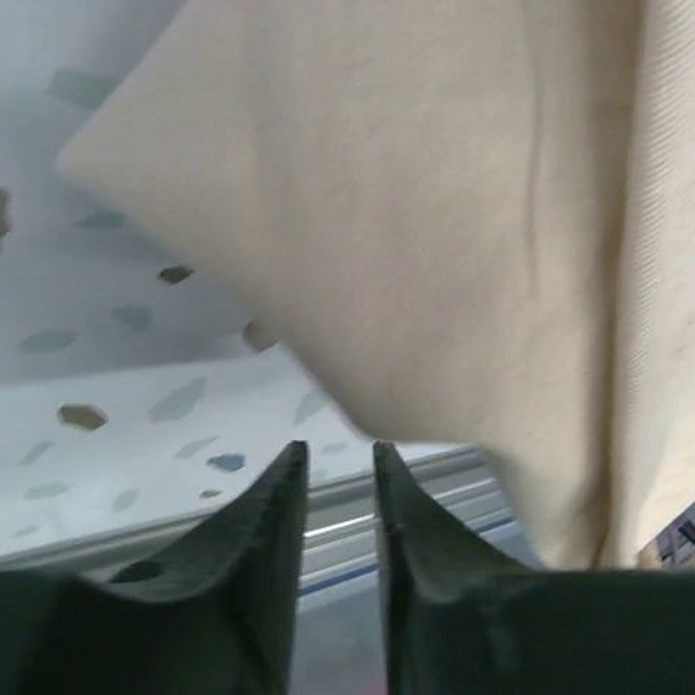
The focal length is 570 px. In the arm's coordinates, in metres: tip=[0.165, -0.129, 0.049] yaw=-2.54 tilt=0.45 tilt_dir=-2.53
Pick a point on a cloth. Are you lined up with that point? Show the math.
Cloth: pixel (526, 223)
Spot straight below the gripper: (288, 346)
Gap right in the image ≈ 0.015 m
Gap up in the image ≈ 0.084 m
Image right, in the arm's axes = (cos(yaw), sin(yaw)) = (cos(-2.54), sin(-2.54)) = (-0.824, -0.566)
Image up, in the arm's axes = (-sin(yaw), cos(yaw)) = (0.566, -0.824)
Move = gap right × image right + gap up × image up = 0.015 × (-0.824, -0.566) + 0.084 × (0.566, -0.824) = (0.035, -0.078) m
New position = tip + move = (0.165, -0.129) + (0.035, -0.078) = (0.200, -0.207) m
Distance to move = √(0.035² + (-0.078)²) = 0.085 m
Lined up (within 0.02 m)? 0.085 ≥ 0.02, so no
